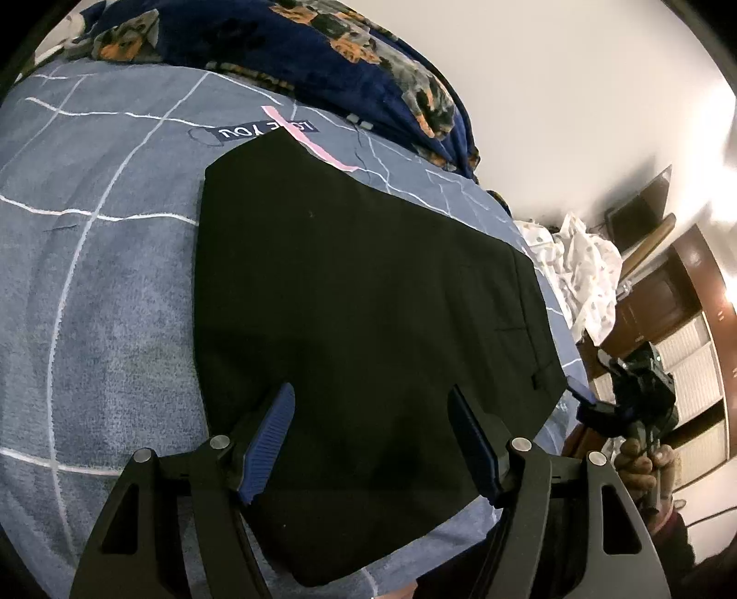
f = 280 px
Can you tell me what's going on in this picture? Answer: A dark garment lies spread on a bed with a blue, white-lined sheet, seen past the two jaws of a gripper, while a hand holds another black device off to the right.
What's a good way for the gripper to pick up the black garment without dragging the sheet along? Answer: Pinch just the garment's edge, then lift gently.
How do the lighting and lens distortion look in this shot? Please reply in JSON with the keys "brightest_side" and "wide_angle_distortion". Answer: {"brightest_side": "right", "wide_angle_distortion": true}
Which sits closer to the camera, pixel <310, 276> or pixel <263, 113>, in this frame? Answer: pixel <310, 276>
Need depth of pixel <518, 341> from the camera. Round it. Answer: 0.22 m
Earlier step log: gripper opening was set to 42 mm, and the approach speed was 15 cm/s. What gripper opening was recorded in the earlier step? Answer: 42 mm
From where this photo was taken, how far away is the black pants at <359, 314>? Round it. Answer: 0.14 m
